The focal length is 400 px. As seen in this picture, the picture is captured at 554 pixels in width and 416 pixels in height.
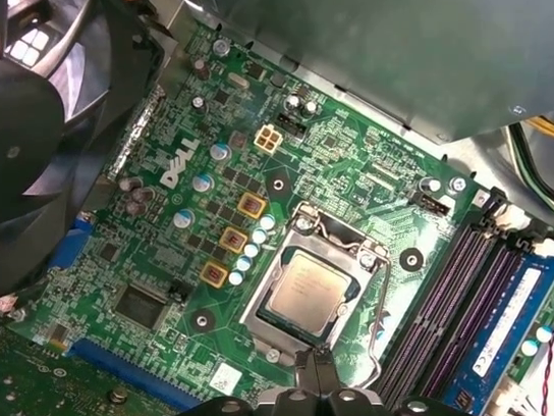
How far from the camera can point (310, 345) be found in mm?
189

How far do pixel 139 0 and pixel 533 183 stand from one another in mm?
191

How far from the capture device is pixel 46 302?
196mm

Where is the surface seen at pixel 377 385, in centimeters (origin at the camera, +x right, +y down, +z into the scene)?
(4.9, 8.7, 19.5)

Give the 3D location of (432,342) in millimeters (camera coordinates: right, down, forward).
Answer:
(75, 65, 191)

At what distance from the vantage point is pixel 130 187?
0.606 ft

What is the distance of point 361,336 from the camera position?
0.20 m

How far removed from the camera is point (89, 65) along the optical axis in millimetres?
131

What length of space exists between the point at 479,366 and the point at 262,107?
0.512ft

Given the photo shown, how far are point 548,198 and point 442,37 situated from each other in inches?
4.89

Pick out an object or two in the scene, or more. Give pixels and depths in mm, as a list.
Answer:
- cpu [306, 291]: 190 mm
- metal-framed socket [287, 257]: 191 mm
- black fan [20, 130]: 96 mm
- green motherboard [174, 221]: 188 mm

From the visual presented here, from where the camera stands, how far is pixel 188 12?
17.9 cm

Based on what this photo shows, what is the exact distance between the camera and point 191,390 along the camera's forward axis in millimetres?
198

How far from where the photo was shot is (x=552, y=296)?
7.75 inches

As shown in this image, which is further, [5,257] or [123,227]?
[123,227]

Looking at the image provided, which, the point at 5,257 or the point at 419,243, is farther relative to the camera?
the point at 419,243

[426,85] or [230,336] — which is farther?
[230,336]

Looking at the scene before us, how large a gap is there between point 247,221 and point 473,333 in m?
0.12
